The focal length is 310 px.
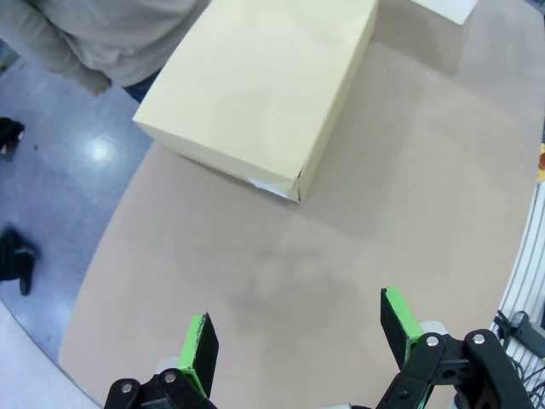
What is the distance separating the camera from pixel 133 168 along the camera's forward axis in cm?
145.0

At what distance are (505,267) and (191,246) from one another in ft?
1.581

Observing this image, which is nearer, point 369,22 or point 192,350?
point 192,350

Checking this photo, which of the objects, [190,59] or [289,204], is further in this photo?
[289,204]

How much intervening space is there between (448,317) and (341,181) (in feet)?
0.834

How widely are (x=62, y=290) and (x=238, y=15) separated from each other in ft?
5.499

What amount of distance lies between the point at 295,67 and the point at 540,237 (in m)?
0.626

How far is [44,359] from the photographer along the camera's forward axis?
1.309 metres

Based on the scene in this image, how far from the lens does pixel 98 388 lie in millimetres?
405

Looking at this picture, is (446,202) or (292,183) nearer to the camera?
(292,183)

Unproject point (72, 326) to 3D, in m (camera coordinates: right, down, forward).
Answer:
(-0.348, 0.201, 0.428)

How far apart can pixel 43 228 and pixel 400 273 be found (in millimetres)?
1869

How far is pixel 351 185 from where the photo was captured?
0.425 metres

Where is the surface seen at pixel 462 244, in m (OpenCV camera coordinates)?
(0.277, 0.050, 0.395)

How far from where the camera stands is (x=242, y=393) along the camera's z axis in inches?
15.27

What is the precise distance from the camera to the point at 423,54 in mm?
451

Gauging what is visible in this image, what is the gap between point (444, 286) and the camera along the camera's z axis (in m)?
0.388

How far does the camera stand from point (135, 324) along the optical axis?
0.418 meters

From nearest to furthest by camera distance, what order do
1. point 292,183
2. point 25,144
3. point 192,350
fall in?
1. point 192,350
2. point 292,183
3. point 25,144

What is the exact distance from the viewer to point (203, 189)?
0.444m

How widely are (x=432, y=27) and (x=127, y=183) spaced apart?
1444 millimetres

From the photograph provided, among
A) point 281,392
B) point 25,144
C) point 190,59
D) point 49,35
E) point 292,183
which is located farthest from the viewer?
point 25,144

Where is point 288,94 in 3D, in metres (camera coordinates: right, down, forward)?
(0.015, -0.128, 0.326)
